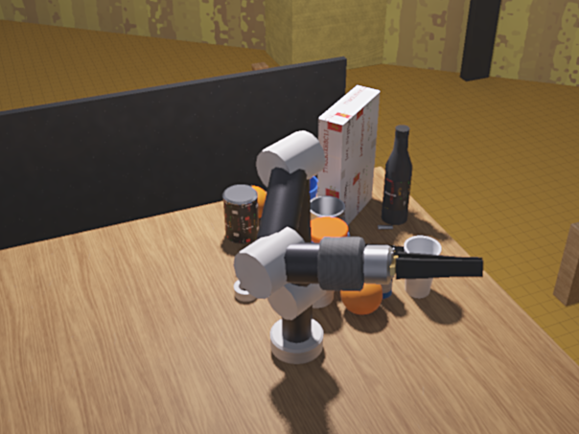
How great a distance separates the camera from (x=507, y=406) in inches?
48.64

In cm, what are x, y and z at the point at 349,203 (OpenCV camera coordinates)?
(13.2, -3.0, 163.5)

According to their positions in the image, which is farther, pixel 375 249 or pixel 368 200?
pixel 368 200

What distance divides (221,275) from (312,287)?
1.060 ft

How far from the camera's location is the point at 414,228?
1.657 metres

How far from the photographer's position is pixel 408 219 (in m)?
1.684

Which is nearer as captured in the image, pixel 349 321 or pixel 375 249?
pixel 375 249

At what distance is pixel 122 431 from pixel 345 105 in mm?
772

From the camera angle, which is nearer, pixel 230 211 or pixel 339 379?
pixel 339 379

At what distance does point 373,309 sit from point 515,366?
0.900 feet

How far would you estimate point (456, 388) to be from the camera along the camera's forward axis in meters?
1.269

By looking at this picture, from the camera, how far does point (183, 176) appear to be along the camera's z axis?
1958 mm

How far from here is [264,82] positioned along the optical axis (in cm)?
189.9

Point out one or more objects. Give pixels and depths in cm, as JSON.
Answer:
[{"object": "can", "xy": [241, 214], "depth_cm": 156.2}, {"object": "box", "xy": [349, 149], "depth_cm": 154.4}, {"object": "bottle", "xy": [397, 180], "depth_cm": 159.9}]

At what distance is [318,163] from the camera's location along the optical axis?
1.136 meters

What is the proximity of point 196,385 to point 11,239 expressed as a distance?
0.822 m

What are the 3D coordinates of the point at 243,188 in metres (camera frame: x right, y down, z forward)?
(-0.097, -0.062, 1.592)

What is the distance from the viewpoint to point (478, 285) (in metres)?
1.494
